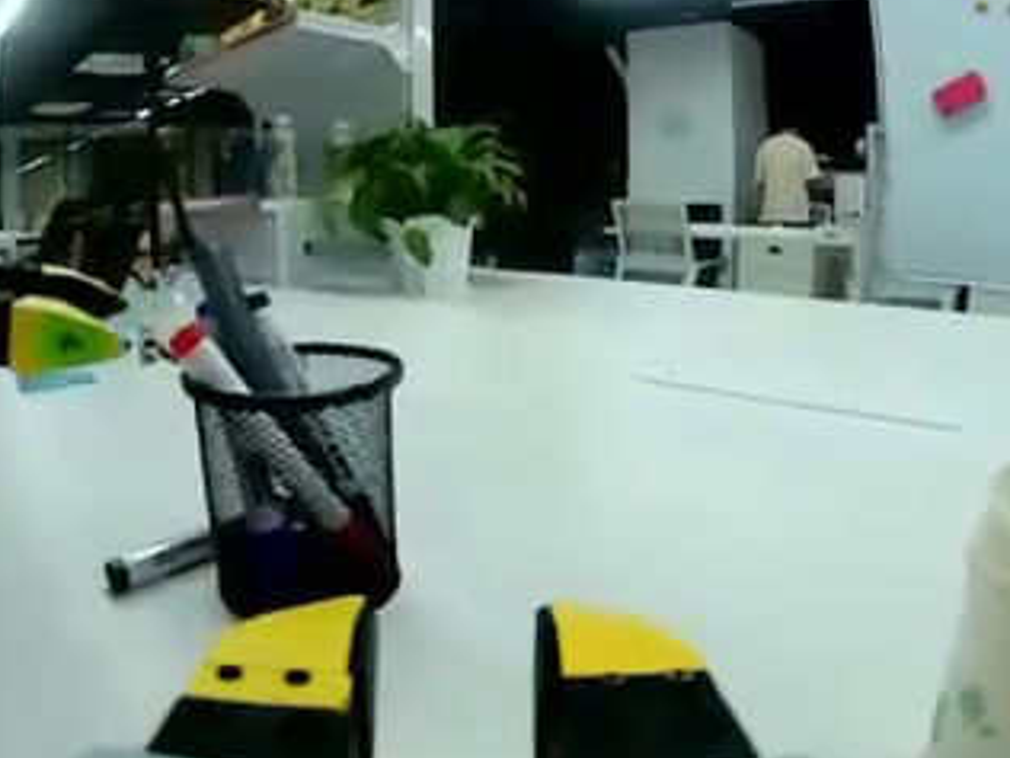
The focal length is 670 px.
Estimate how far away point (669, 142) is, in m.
5.989
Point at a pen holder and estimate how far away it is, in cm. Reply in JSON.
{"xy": [302, 487], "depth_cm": 23.1}
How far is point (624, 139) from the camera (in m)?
6.336
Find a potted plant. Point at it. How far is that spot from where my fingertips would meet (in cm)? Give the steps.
Where the fingertips would meet: pixel (510, 556), depth ~ 12.8 cm
Potted plant: pixel (413, 183), depth ~ 108.8 cm
Forward = object depth - fingertip depth = 108.8 - 12.8 = 96.0 cm
Right of the fingertips ~ -7.7 cm
Down from the fingertips ~ -21.5 cm
Straight-line distance = sqrt(forward**2 + right**2 + down**2) = sqrt(96.0**2 + (-7.7)**2 + (-21.5)**2) = 98.7 cm
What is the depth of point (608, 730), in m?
0.070
